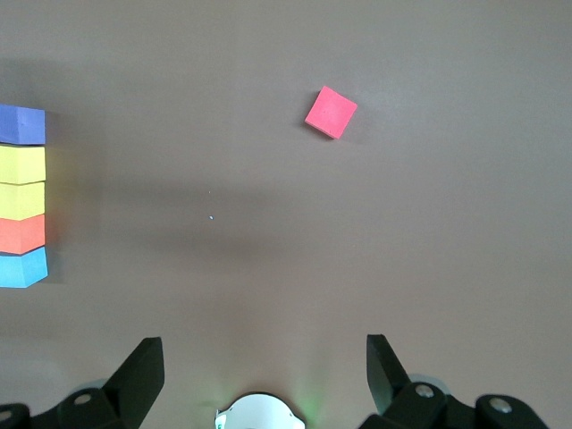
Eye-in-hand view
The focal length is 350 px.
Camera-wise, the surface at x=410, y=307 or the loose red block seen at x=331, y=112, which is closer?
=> loose red block seen at x=331, y=112
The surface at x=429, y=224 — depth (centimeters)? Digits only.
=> 62.9
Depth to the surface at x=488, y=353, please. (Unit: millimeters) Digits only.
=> 683
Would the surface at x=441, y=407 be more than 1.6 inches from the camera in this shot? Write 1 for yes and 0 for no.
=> 1
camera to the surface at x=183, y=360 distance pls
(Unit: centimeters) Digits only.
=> 70.9
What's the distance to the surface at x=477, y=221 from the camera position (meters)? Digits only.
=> 0.624
